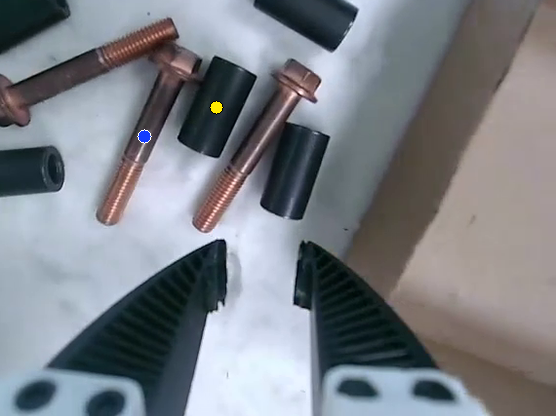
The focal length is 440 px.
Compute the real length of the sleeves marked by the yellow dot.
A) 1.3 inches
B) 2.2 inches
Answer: A
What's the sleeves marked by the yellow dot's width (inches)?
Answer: 0.7 inches
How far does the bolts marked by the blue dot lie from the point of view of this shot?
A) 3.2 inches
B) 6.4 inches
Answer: B
